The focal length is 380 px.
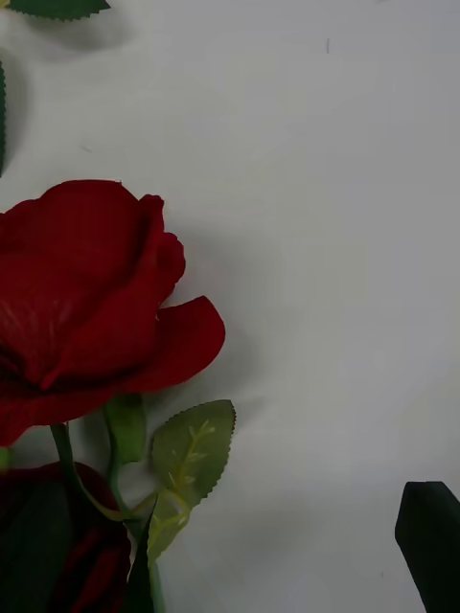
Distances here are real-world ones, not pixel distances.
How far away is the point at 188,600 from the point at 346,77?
237 millimetres

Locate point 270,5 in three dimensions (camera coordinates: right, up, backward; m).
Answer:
(0.020, 0.133, -0.164)

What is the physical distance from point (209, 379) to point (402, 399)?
0.083 metres

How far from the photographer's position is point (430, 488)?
0.292ft

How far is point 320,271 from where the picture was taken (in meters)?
0.162

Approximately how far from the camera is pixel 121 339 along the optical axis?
11.1cm

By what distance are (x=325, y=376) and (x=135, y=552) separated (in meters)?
0.109

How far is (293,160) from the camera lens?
16.3cm

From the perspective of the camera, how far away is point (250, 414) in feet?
0.528

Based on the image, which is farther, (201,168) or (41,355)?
(201,168)

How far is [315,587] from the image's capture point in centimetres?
15.9

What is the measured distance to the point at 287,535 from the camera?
0.160 meters

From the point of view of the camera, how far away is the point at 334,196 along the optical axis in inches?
6.38

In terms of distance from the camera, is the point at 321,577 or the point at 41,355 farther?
the point at 321,577

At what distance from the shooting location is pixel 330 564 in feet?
0.523

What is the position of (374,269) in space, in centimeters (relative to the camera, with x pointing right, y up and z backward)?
(6.4, 1.6, -16.1)

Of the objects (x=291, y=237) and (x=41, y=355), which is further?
(x=291, y=237)

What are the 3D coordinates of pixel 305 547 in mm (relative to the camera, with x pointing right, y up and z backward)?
(34, -103, -160)

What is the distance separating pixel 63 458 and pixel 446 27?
0.803 feet

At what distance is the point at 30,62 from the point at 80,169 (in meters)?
0.052

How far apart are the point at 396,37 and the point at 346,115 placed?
1.61 inches
